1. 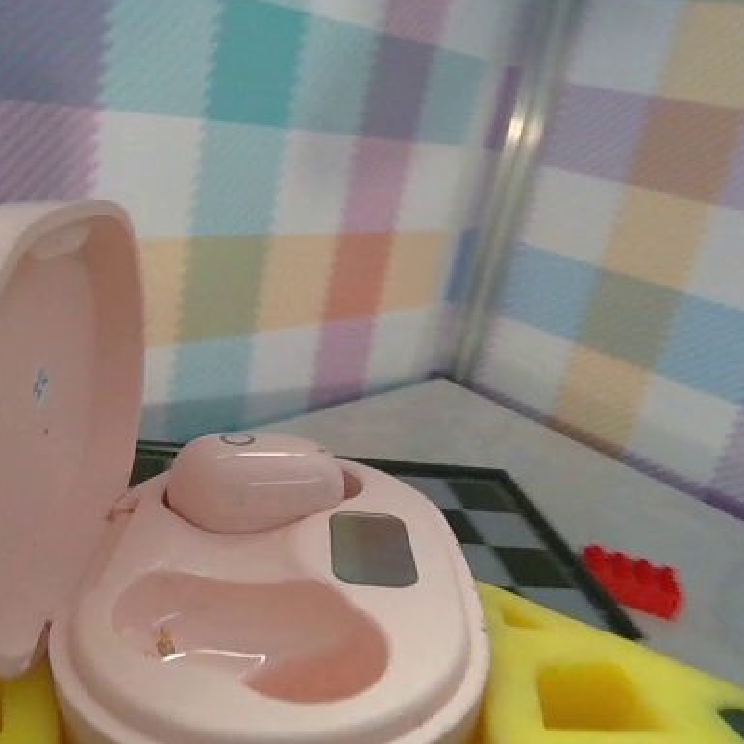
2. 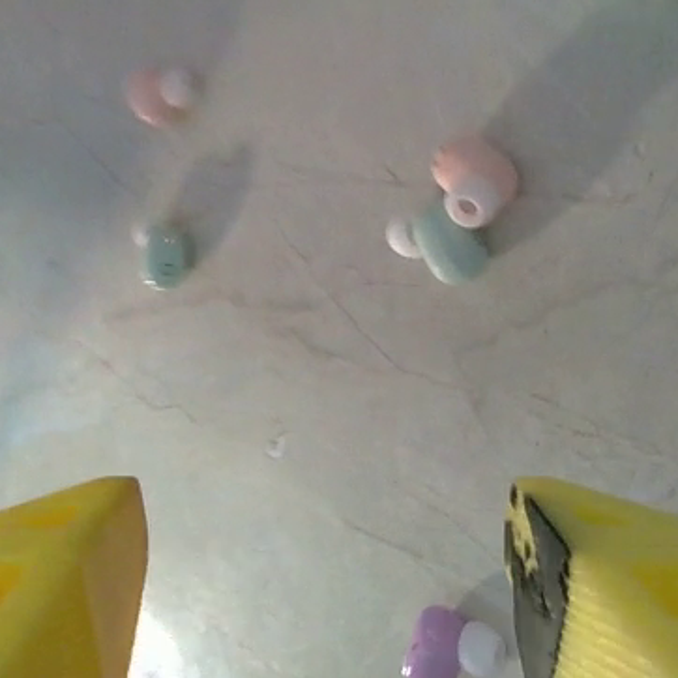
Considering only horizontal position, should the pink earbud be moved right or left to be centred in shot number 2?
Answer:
left
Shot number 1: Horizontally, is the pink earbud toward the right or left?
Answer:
left
